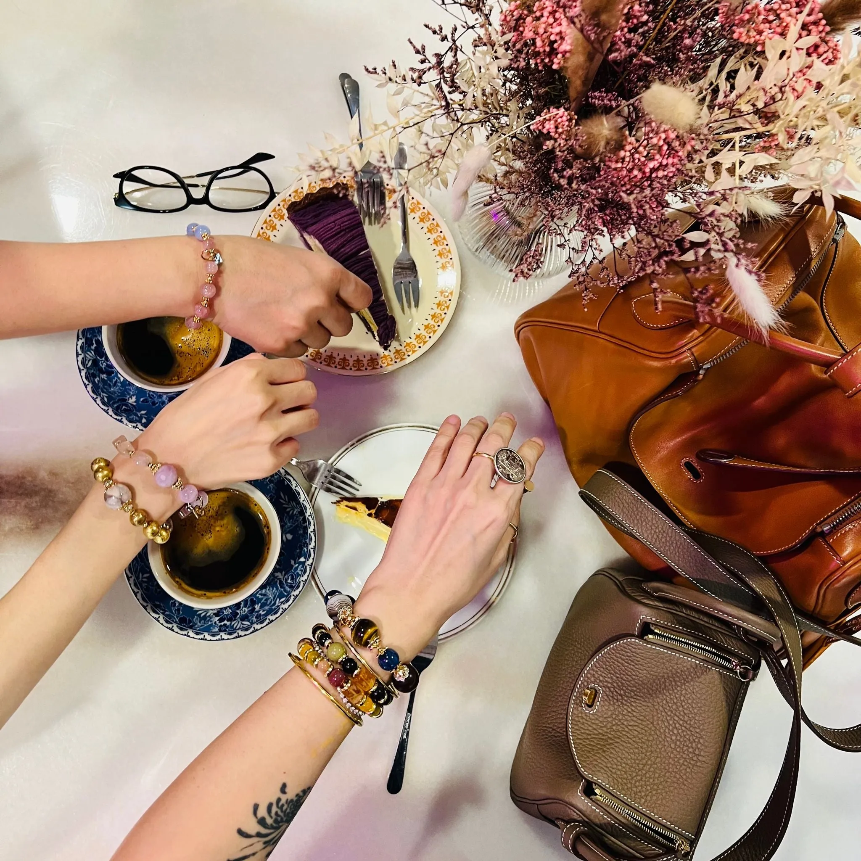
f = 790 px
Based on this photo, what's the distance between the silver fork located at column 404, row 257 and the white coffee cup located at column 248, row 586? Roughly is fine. 12 in
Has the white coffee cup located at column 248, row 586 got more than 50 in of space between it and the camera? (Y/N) N
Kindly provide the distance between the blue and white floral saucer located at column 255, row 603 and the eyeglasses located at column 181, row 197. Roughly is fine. 14 in
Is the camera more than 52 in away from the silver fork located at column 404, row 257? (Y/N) N
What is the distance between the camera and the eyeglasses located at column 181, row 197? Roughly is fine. 28 in
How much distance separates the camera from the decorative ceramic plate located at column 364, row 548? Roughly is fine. 26 in
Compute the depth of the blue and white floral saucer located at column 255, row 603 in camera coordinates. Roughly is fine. 24 in
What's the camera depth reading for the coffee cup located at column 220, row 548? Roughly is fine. 25 in
